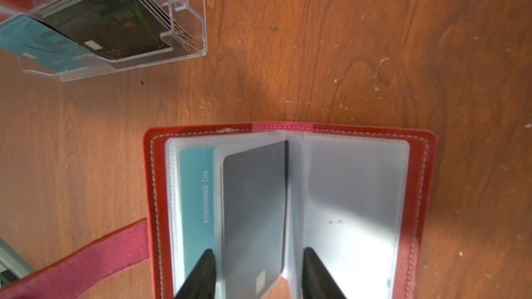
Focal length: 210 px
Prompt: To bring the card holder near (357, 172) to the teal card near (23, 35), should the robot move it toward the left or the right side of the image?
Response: left

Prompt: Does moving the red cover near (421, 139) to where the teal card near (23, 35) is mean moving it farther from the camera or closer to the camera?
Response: farther

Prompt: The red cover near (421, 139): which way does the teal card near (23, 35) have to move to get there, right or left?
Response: right

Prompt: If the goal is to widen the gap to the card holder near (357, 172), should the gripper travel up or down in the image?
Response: down

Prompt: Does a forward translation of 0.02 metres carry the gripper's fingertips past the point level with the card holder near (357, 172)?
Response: no

